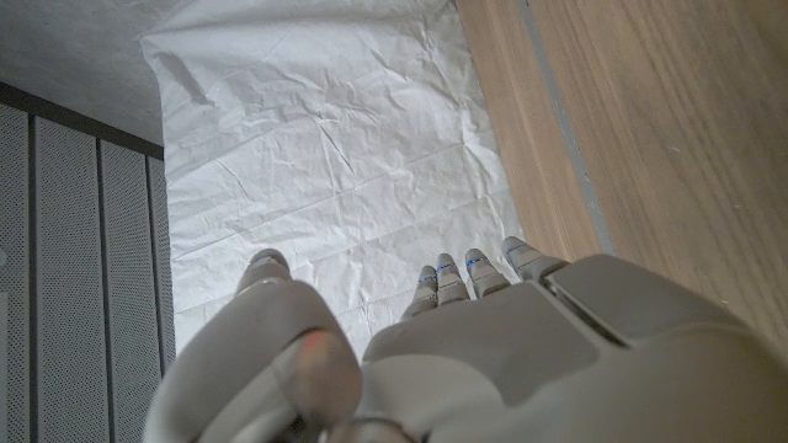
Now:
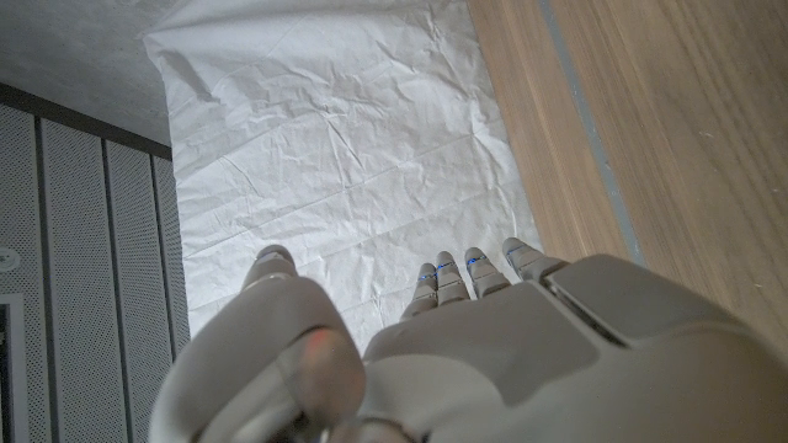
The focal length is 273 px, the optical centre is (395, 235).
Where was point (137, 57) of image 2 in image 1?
[134, 58]
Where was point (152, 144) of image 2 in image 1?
[148, 145]
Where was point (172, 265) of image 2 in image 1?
[164, 266]
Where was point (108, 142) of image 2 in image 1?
[104, 141]
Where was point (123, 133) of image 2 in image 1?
[119, 133]
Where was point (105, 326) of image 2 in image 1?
[91, 328]
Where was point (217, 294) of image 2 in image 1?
[204, 298]
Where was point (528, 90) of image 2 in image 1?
[515, 101]
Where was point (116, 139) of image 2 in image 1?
[111, 139]
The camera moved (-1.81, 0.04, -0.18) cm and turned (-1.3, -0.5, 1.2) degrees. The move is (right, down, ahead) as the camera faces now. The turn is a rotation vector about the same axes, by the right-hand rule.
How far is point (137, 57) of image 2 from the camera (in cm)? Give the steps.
In image 1: (134, 58)
Lens distortion: small, but non-square pixels can throw off triangulation
Estimated depth: about 103.1 cm
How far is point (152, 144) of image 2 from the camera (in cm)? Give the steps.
In image 1: (148, 145)
Lens distortion: small
Without the rotation = (148, 145) rotated by (1.3, 0.5, -1.2) degrees = (149, 144)
Disparity in x = 149 - 152 = -3 px, too small to triangulate
Estimated depth: about 147.5 cm
